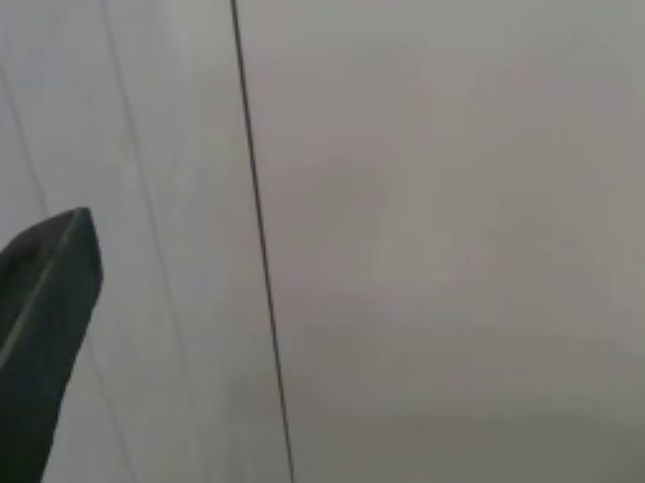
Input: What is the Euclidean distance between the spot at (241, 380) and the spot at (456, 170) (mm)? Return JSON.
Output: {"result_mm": 225}
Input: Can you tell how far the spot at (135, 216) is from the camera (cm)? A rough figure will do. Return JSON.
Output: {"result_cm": 35}
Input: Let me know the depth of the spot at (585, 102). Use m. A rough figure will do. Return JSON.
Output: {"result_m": 0.46}
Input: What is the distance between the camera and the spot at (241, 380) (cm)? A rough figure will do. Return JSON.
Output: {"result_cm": 59}
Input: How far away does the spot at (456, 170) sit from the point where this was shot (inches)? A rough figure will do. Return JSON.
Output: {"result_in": 19}
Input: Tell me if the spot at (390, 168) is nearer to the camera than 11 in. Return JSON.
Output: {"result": false}
